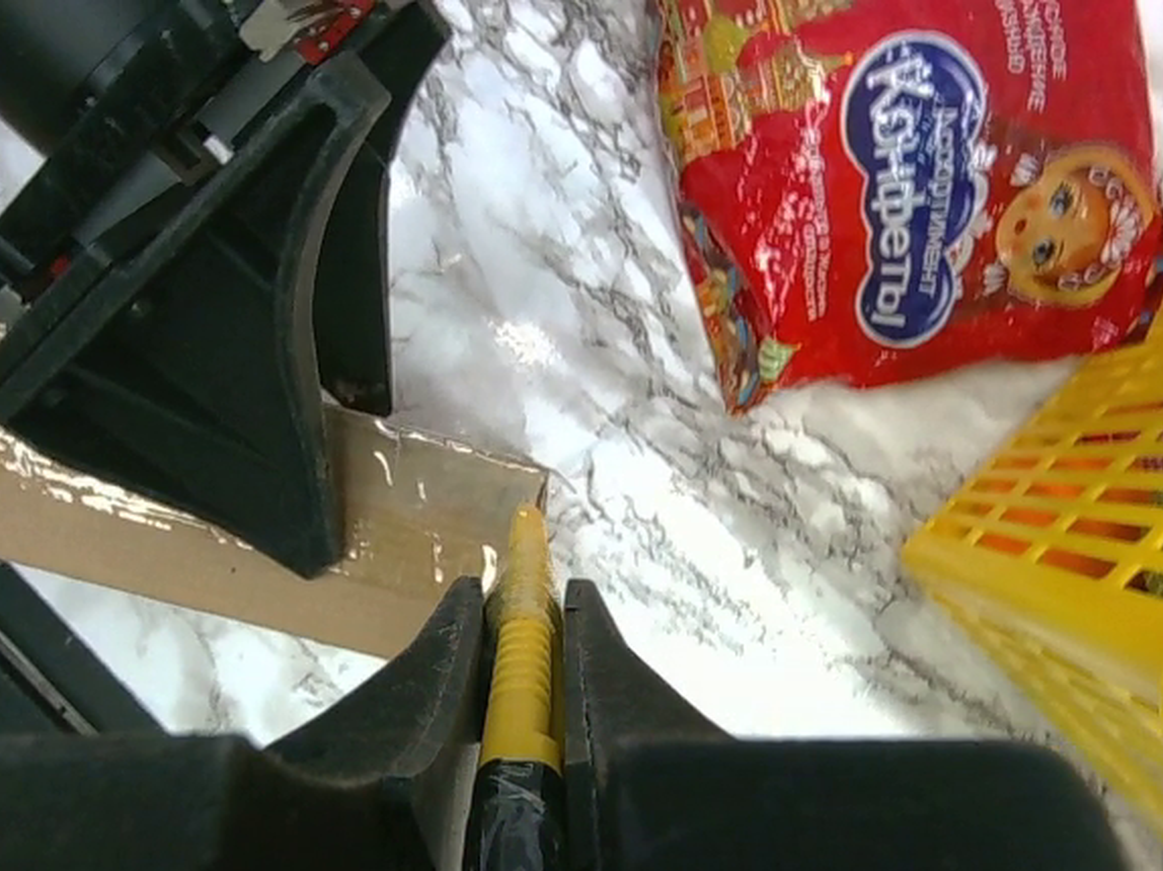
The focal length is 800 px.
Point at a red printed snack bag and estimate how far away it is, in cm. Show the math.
Position in the image: (918, 197)
Edge pixels: (680, 208), (1152, 134)
Span in the image = √((1152 − 680)² + (208 − 134)²) = 478 px
True span ≈ 20.5 cm
Depth = focal length × true span / span in the image = 800 × 20.5 / 478 = 34.3 cm
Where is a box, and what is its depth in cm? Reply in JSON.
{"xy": [432, 501], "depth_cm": 20.6}
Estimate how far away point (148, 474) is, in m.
0.176
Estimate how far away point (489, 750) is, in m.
0.093
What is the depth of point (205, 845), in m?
0.036
